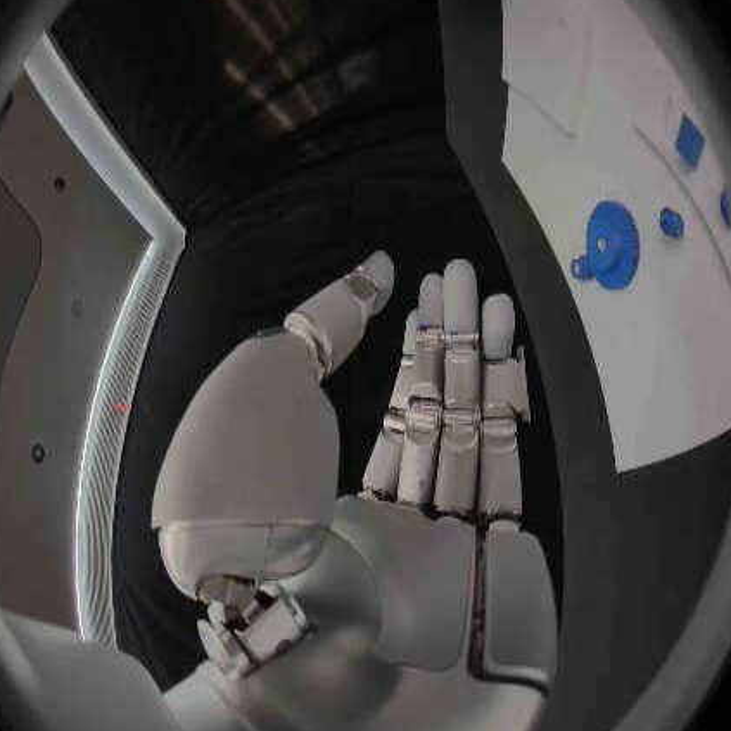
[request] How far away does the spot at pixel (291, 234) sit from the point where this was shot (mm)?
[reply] 1008 mm
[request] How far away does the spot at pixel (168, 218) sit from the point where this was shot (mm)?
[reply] 1115 mm
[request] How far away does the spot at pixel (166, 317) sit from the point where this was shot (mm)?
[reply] 1131 mm
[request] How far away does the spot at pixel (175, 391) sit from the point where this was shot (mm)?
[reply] 933 mm
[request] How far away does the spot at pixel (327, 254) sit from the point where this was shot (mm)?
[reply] 911 mm
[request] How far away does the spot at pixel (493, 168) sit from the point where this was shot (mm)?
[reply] 324 mm
